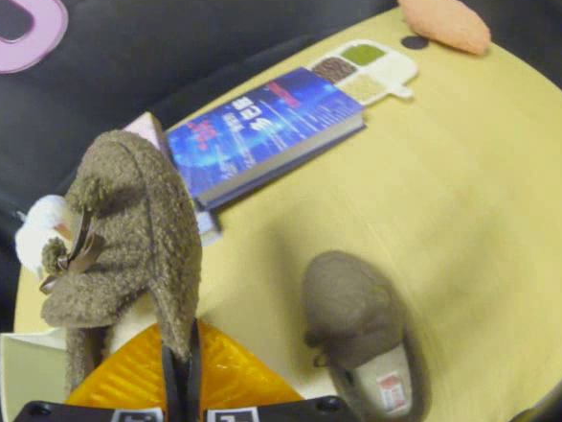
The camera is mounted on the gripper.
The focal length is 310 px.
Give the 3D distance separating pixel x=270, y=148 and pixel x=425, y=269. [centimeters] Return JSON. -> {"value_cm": 25.9}
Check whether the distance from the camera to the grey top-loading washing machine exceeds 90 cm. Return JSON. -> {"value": null}
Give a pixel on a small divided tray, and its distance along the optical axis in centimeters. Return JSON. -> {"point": [369, 70], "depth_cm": 48.9}
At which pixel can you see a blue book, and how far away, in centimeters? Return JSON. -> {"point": [268, 126], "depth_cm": 43.9}
